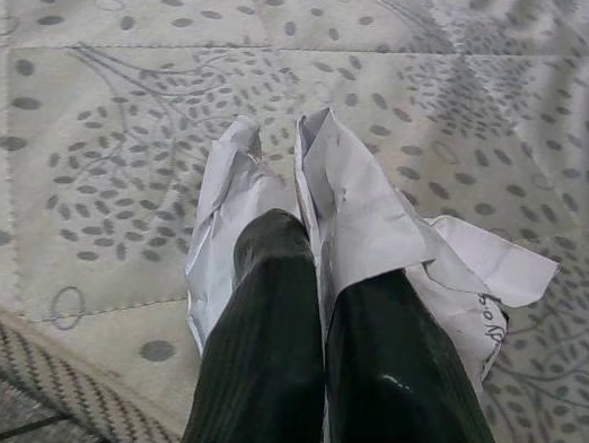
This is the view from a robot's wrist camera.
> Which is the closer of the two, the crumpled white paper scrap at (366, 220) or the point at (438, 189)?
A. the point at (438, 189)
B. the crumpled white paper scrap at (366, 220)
B. the crumpled white paper scrap at (366, 220)
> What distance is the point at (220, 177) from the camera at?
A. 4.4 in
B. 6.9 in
A. 4.4 in
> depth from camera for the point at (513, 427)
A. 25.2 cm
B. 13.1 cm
B. 13.1 cm
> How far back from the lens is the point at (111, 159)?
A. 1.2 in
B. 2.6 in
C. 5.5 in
C. 5.5 in
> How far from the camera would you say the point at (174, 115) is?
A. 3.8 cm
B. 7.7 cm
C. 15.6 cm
C. 15.6 cm
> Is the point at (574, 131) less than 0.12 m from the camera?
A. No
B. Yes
A. No
